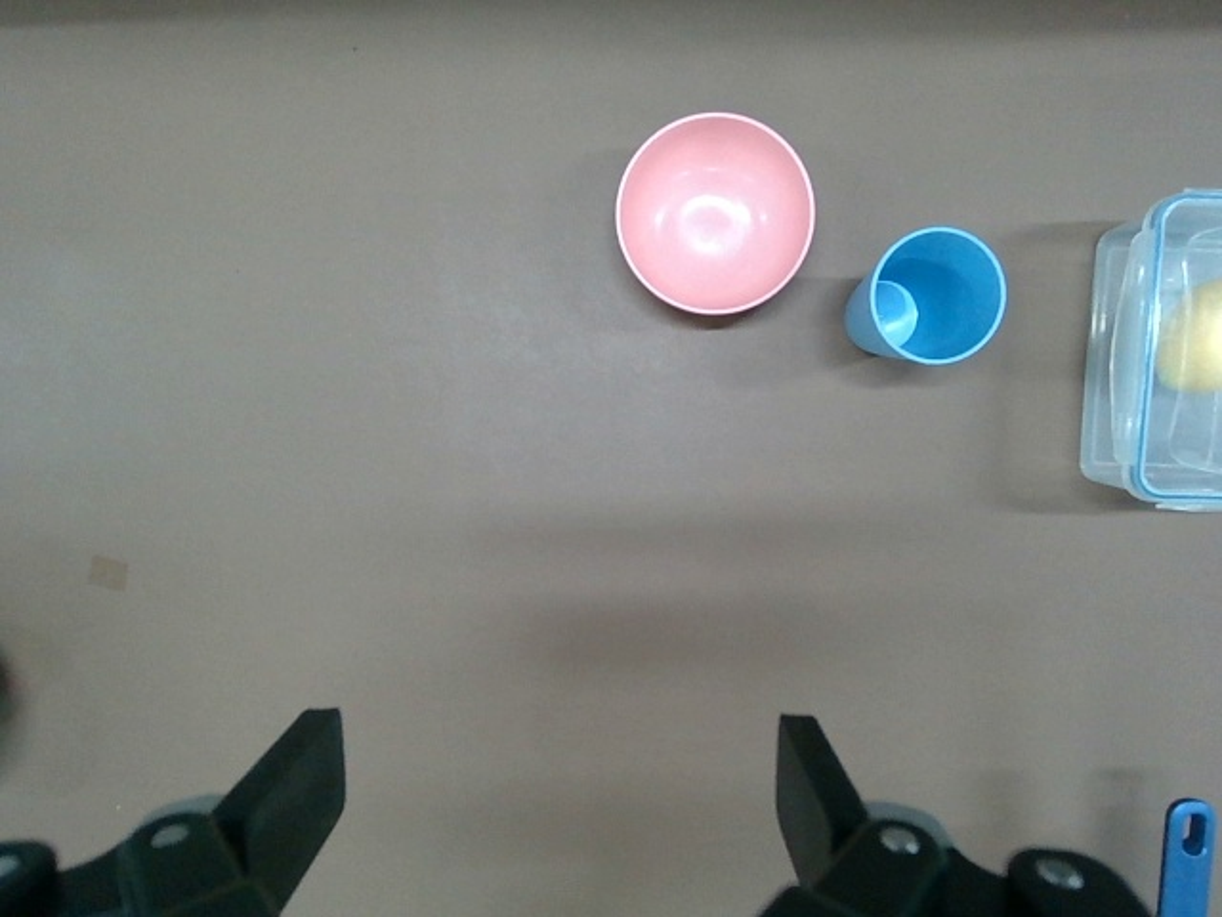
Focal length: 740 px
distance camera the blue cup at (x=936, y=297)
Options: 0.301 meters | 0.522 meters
0.522 meters

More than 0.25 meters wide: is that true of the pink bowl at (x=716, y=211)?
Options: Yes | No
No

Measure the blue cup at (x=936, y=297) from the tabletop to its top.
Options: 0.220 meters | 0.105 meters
0.105 meters

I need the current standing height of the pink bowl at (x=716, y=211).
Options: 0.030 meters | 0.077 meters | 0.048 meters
0.048 meters

